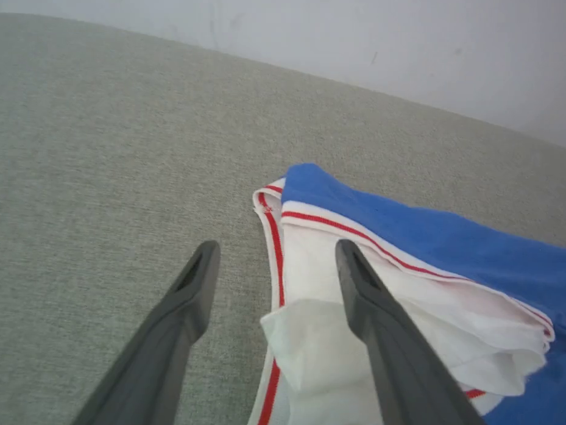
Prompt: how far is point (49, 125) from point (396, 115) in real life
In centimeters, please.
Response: 32.8

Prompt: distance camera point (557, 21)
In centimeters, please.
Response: 41.6

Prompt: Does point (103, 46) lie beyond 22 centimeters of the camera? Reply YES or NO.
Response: YES

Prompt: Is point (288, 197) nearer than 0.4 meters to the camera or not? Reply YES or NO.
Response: YES

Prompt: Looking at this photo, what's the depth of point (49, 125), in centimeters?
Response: 21.7

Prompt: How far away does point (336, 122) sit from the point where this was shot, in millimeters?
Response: 295

